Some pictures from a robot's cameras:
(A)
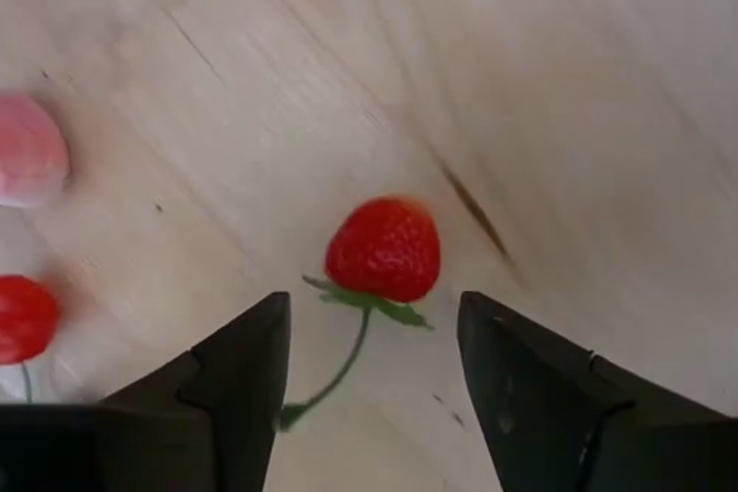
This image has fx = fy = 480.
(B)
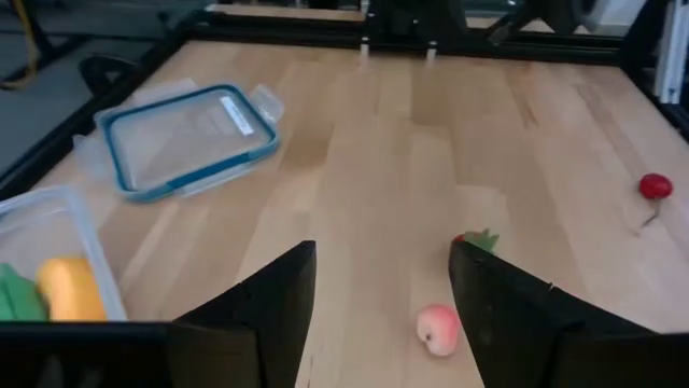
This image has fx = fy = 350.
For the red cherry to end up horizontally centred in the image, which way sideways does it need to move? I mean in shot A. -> right
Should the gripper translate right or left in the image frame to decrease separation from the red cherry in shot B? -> right
